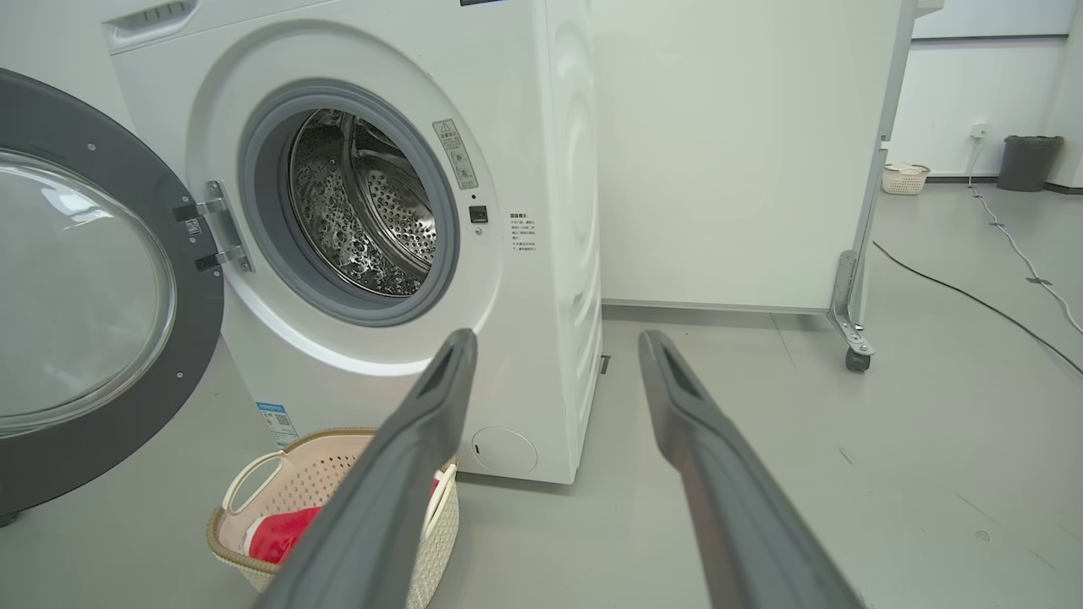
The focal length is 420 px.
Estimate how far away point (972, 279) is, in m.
1.280
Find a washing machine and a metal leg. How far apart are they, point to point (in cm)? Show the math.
Washing machine: at (411, 195), depth ≈ 88.5 cm
Metal leg: at (859, 353), depth ≈ 89.4 cm
Difference in the image plane ≈ 102.0 cm
Depth difference = 89.4 - 88.5 = 0.9 cm
Distance = sqrt(difference in the image plane^2 + depth difference^2) = sqrt(102.0^2 + 0.9^2) = 102.0 cm
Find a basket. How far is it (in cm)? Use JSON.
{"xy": [317, 459], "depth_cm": 64.6}
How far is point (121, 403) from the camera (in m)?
0.470
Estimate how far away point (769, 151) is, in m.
0.874
